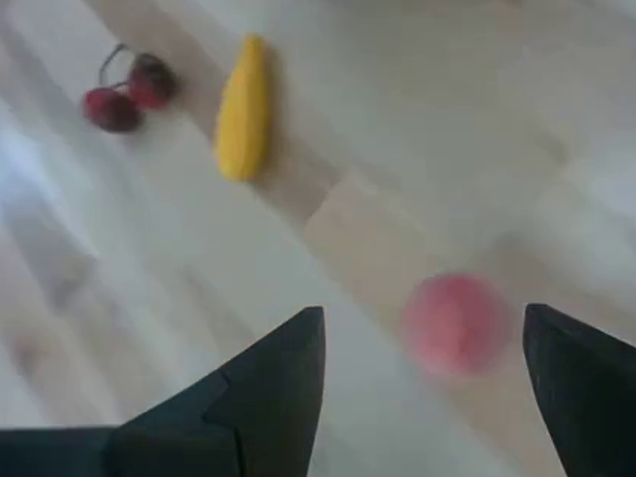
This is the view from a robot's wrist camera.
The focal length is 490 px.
Input: Report the depth value at point (79, 8).
Output: It's 296 millimetres away.
Input: Point (344, 68) closer than point (556, 64)? (yes/no)
Output: no
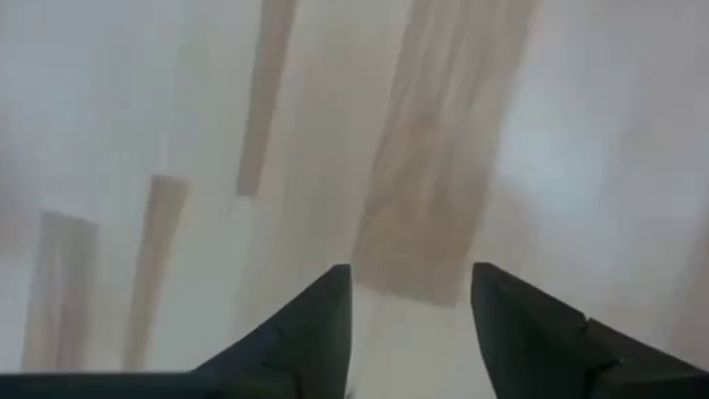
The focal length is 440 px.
Input: Report the depth value at point (647, 288).
Output: It's 172 millimetres away.
Input: Point (280, 345) closer than point (363, 41)? (yes/no)
Output: yes
